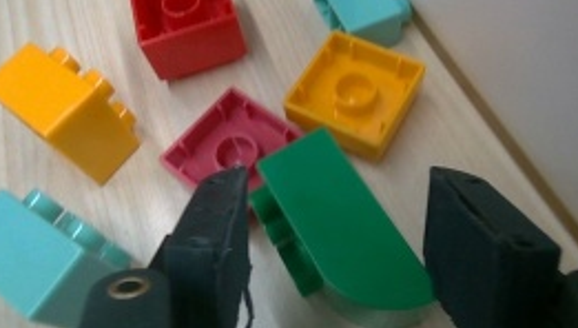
How far away from the viewer does pixel (91, 123) sit? Answer in millimetres.
136 mm

If I'm looking through this camera, how far away is the dark pink brick near (229, 142)? Answer in millimetres.
143 mm

the camera and pixel (508, 147) less than 100 mm apart? Reply YES or NO.
NO

how far away is pixel (413, 240) from the dark pink brick near (229, 142)
Answer in millimetres.
59 mm

